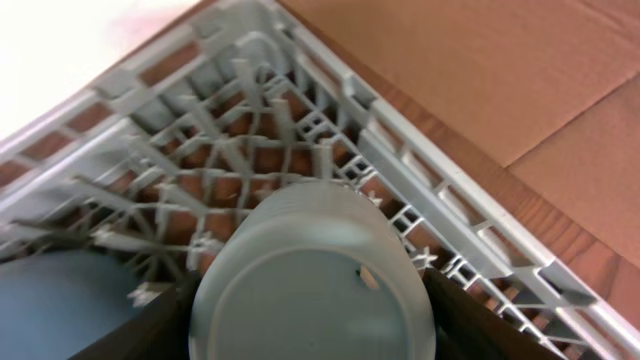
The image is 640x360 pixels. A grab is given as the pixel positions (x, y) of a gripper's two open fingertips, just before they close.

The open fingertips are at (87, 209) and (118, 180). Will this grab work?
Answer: Yes

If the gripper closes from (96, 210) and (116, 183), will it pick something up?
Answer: Yes

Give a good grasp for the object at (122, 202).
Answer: [[91, 212], [119, 181]]

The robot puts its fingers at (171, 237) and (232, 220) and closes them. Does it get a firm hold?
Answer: No

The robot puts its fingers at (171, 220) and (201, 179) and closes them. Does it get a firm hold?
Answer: Yes

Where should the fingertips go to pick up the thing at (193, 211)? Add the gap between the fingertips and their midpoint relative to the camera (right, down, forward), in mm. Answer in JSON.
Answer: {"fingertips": [[180, 179], [187, 217]], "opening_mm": 35, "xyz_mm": [-110, 16, 268]}

